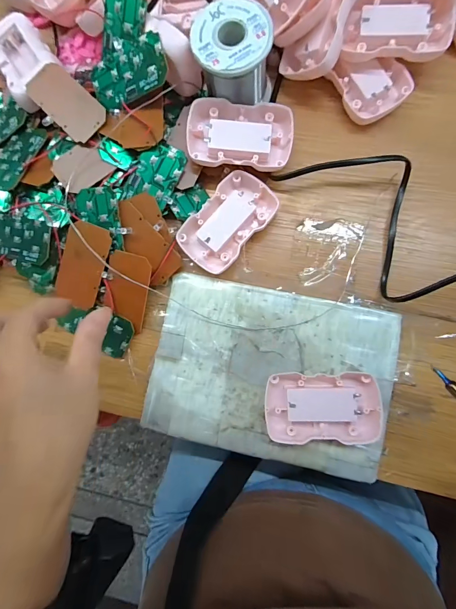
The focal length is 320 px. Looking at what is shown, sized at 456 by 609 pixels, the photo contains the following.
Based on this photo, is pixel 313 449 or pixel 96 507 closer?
pixel 313 449

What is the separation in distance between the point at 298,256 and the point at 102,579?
30.6 centimetres

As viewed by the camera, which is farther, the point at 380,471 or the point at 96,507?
the point at 96,507

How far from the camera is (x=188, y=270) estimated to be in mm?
295

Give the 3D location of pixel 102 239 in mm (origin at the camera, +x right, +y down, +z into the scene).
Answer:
(-107, -56, 274)

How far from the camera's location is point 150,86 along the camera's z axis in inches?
10.40

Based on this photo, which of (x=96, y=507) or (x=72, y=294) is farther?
(x=96, y=507)

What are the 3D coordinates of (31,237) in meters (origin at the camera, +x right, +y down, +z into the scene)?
(-0.171, -0.058, 0.279)

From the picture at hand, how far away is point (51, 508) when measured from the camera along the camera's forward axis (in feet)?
0.596

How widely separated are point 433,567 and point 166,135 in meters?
0.525

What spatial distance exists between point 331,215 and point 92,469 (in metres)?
1.119

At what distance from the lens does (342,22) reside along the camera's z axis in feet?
0.831

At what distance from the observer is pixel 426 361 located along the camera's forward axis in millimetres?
269

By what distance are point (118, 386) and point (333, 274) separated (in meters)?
0.219

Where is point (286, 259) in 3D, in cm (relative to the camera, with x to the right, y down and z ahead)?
(5.2, -4.0, 28.8)

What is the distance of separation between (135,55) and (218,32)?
0.227ft

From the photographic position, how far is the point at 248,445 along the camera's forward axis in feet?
0.891

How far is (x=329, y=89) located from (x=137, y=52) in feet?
0.559

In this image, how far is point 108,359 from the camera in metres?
0.292

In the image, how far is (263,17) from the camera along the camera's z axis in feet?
0.797

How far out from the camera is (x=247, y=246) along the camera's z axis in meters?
0.293
